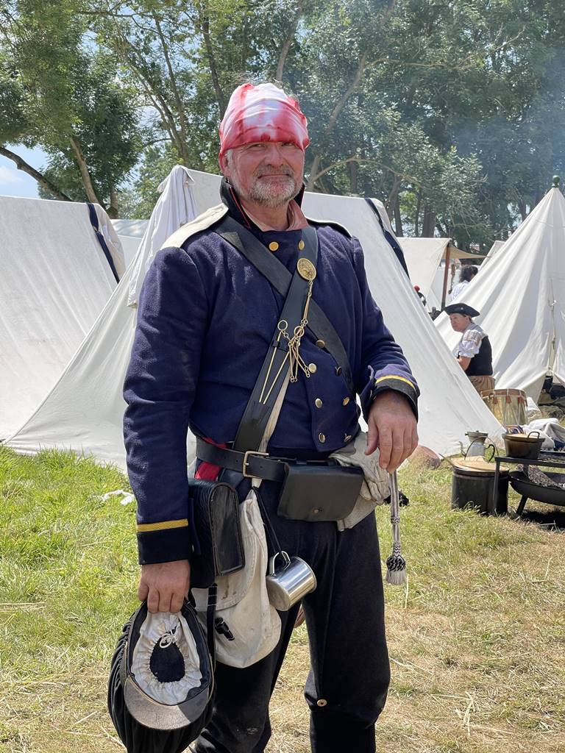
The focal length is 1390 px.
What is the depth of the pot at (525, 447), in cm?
840.0
